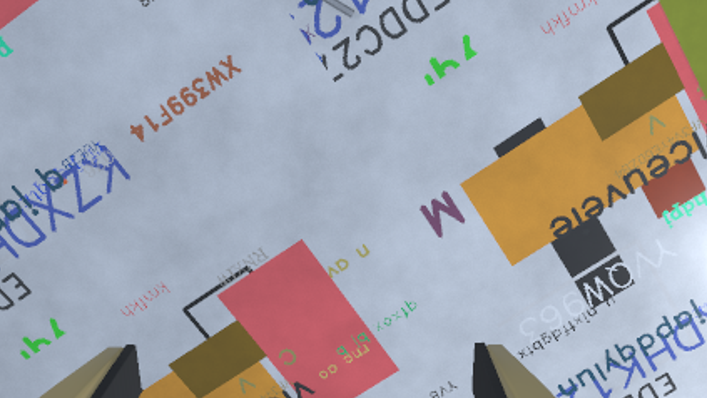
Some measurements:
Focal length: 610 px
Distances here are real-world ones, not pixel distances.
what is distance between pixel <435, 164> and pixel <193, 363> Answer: 20.5cm
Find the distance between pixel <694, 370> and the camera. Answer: 42.6cm
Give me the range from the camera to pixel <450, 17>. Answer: 35.4cm
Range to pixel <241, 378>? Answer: 40.7cm
